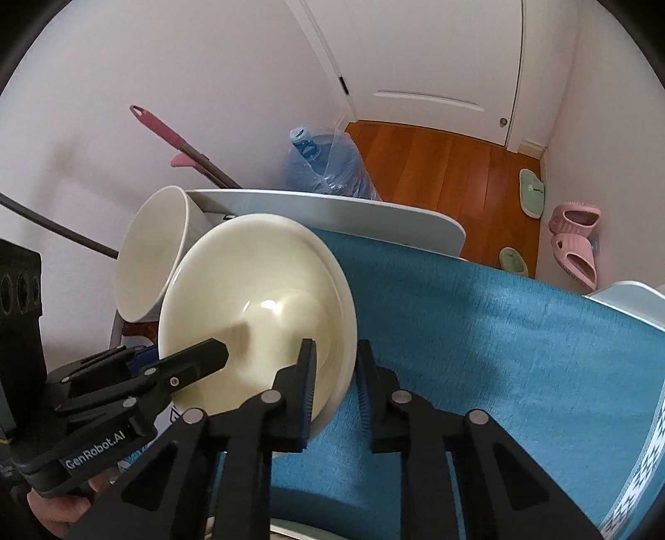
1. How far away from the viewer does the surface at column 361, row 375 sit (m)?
0.089
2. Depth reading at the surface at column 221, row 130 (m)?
0.596
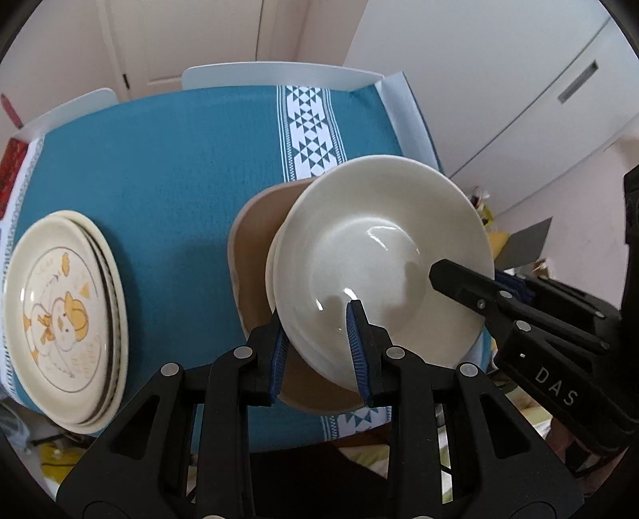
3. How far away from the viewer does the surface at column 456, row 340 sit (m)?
0.130
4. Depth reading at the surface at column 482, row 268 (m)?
0.132
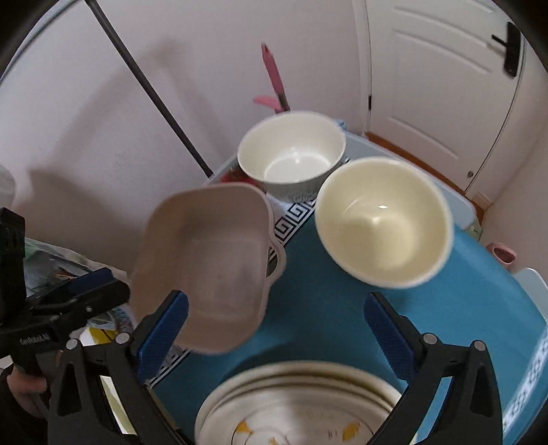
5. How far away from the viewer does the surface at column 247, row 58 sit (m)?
0.481
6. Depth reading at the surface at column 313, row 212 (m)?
0.227
